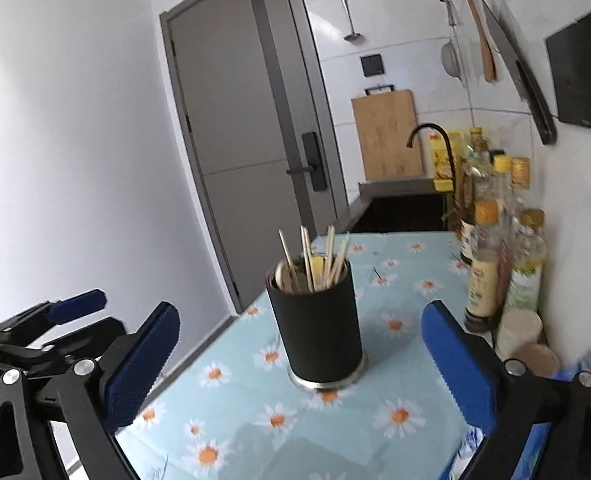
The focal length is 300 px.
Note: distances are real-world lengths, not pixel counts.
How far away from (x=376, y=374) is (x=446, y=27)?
3.958 ft

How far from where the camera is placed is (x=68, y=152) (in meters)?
1.087

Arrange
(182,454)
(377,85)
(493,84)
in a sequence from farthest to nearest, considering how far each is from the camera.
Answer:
(377,85) > (493,84) > (182,454)

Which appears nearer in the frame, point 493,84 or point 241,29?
point 493,84

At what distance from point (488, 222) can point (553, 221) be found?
0.306ft

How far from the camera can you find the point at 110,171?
130.8 centimetres

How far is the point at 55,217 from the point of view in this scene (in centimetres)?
105.6

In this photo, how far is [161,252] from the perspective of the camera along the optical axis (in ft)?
5.286

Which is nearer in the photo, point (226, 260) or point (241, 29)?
point (241, 29)

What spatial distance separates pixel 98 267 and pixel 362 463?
146.0 cm

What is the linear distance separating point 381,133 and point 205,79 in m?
1.008

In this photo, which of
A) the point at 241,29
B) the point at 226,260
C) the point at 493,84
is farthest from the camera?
the point at 226,260

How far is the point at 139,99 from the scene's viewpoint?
1.410m

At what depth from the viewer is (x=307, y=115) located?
50.87 inches

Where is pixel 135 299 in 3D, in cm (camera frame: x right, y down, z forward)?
(-87.1, 33.4, 145.0)

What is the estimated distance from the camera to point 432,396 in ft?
1.036

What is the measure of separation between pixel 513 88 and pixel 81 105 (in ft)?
5.499

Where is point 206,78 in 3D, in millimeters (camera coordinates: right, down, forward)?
(-495, -879, 1432)

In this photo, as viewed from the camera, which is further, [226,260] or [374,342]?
[226,260]

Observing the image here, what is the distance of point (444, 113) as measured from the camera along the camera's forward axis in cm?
101.4

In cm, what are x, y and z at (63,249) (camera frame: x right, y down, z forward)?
(-108.3, 6.1, 109.4)

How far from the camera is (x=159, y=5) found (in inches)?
51.56

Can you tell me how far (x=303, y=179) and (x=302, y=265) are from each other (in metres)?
1.083
